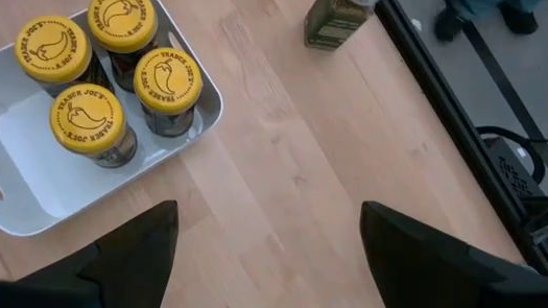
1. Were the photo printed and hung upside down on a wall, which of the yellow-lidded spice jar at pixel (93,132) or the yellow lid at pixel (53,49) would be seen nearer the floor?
the yellow lid
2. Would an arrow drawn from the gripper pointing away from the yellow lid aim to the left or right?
right
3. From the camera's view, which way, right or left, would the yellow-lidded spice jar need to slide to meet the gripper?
right
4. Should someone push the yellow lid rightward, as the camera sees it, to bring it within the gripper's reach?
yes
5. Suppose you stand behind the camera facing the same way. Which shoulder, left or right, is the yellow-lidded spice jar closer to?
left
